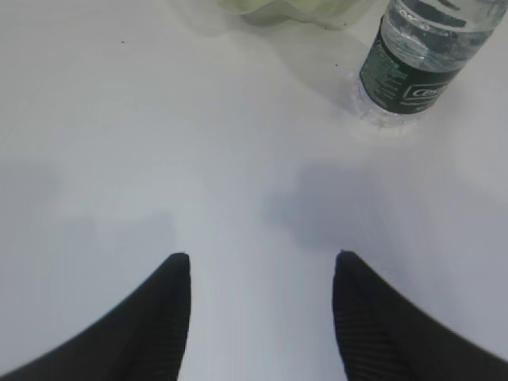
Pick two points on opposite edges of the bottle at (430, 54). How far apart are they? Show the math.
Actual span ≈ 5.7 cm
Opposite edges: (381, 20), (458, 73)
Apparent span = √((458 − 381)² + (73 − 20)²) = 93 px
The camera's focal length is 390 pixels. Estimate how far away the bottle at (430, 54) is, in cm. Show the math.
Depth = focal length × actual span / apparent span = 390 × 5.7 / 93 = 23.9 cm
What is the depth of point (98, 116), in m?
0.32
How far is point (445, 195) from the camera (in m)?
0.29
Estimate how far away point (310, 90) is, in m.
0.33
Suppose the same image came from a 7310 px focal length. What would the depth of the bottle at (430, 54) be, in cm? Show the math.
Depth = focal length × actual span / apparent span = 7310 × 5.7 / 93 = 448.0 cm
